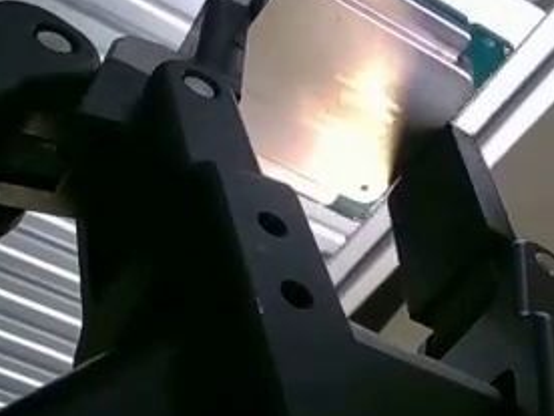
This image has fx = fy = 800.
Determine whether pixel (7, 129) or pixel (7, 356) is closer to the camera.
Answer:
pixel (7, 129)
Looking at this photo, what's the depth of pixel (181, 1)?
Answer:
approximately 37.3 cm
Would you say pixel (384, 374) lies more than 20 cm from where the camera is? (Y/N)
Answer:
N
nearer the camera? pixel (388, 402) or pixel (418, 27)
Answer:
pixel (388, 402)
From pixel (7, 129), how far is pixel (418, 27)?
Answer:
approximately 7.2 cm
